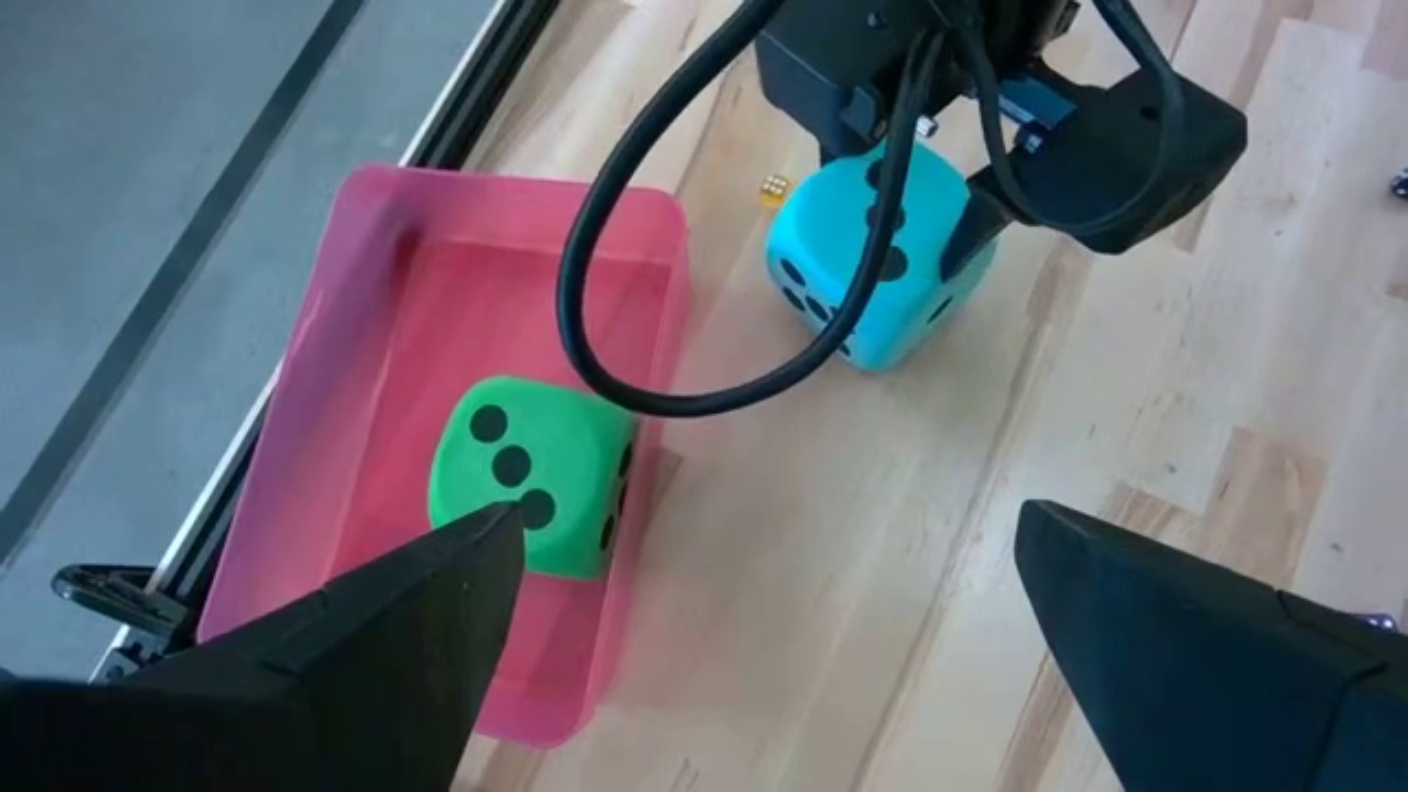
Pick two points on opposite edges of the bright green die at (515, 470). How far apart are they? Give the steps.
Actual size ~ 8.2 cm
Edges: (437, 451), (620, 497)
Size in pixels = sqrt((620 - 437)**2 + (497 - 451)**2) = 189 px
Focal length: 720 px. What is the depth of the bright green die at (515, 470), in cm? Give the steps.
Depth = focal length * actual size / size in pixels = 720 * 8.2 / 189 = 31.2 cm
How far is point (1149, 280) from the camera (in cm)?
36.7
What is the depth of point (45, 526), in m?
1.409
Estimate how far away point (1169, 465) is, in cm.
34.4
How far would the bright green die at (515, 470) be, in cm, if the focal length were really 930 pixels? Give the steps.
Depth = focal length * actual size / size in pixels = 930 * 8.2 / 189 = 40.3 cm
